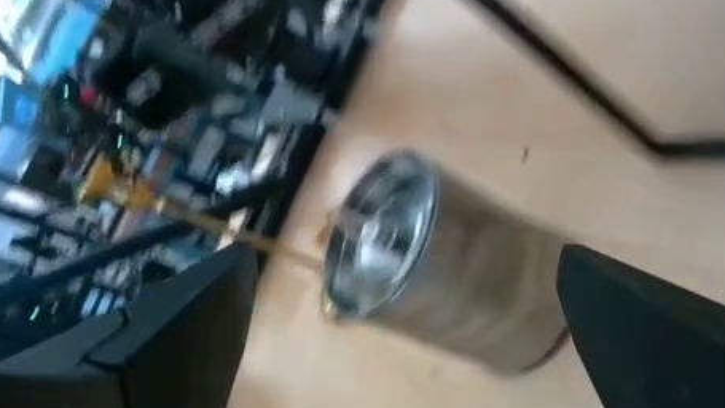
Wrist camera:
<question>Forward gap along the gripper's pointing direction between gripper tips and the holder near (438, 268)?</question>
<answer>approx. 7.2 cm</answer>
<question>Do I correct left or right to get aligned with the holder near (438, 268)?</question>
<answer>right</answer>
